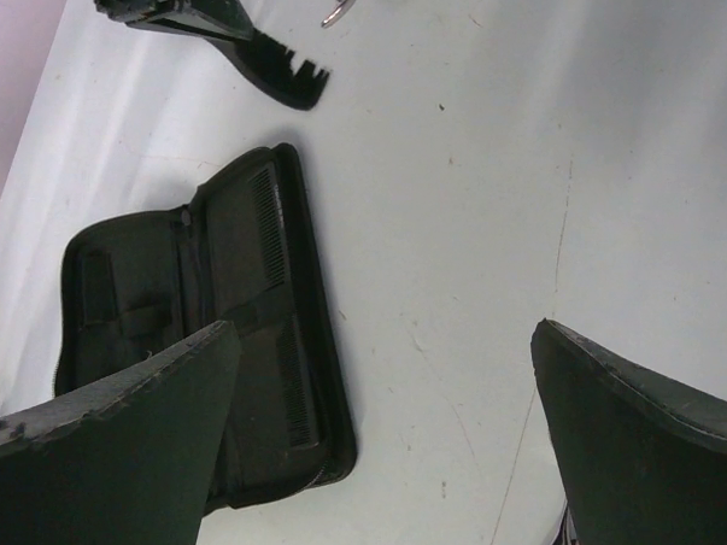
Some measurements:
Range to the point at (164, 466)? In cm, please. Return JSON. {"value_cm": 10.3}
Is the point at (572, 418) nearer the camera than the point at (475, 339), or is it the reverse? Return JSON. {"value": "point at (572, 418)"}
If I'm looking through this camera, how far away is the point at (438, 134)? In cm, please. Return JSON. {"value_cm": 29.1}
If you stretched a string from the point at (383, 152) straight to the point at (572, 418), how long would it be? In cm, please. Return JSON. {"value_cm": 22.3}
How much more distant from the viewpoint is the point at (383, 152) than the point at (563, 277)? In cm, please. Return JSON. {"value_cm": 7.5}
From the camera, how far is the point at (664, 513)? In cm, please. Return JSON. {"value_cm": 7.8}
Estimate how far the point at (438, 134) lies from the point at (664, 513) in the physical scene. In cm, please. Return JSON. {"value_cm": 24.2}
